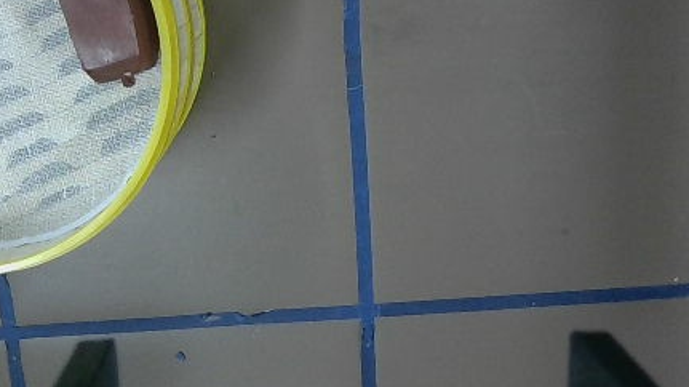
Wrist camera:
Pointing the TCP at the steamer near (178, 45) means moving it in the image up.
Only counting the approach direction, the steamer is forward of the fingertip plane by 8.3 inches.
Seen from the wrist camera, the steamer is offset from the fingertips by 2.5 inches to the left.
